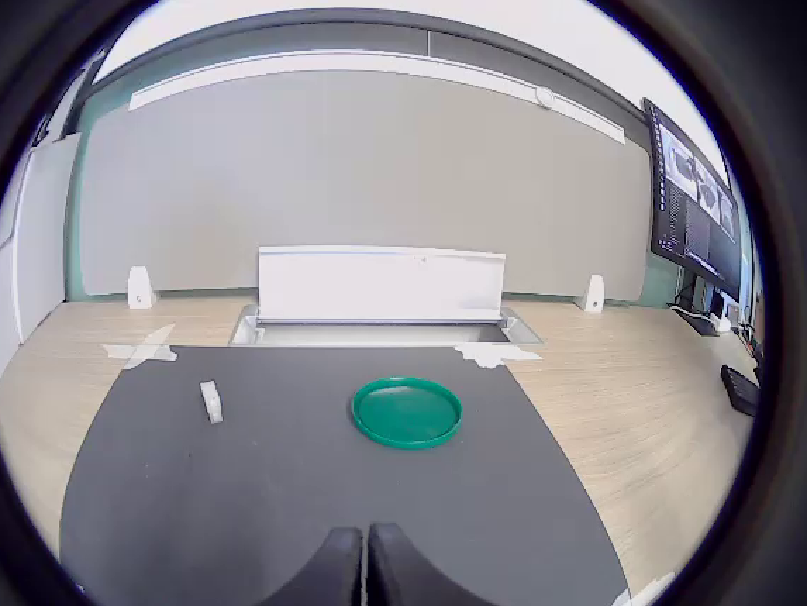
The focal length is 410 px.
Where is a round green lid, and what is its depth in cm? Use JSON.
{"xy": [406, 413], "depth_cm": 30.5}
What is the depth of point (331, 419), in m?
0.295
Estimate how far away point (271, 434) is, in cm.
27.2
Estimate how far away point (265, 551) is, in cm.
17.5
